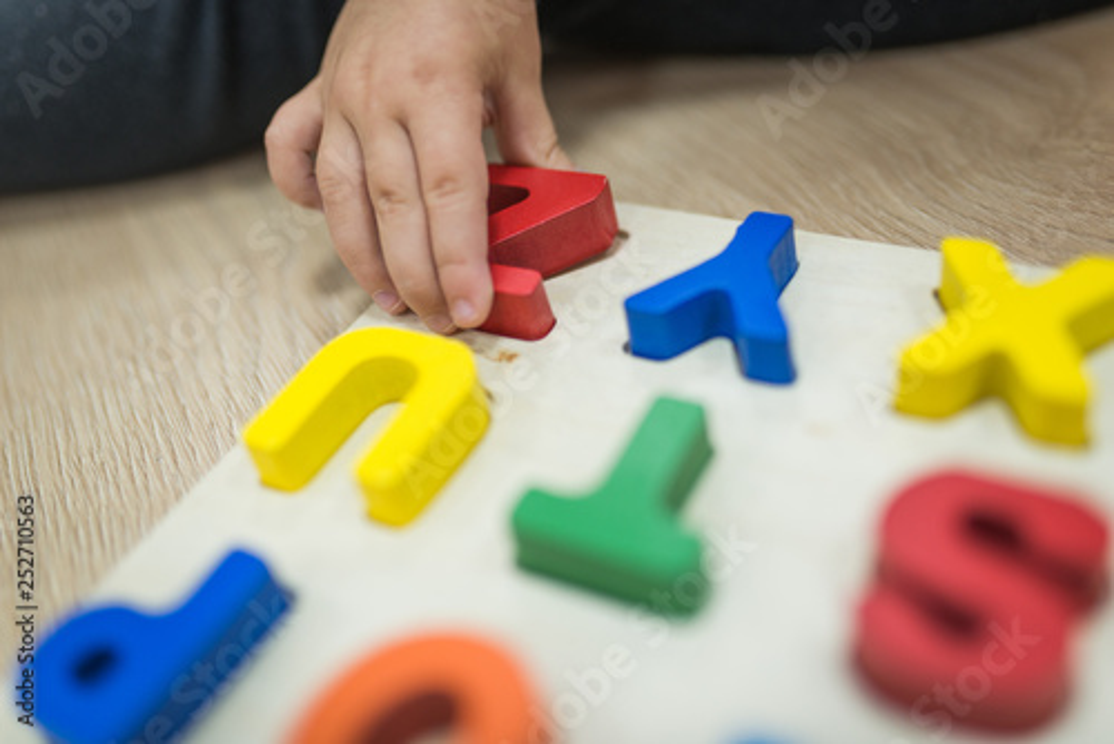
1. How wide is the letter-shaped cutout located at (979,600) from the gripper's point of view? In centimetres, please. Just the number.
3.0
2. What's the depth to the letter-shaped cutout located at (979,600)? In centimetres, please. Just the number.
22.1
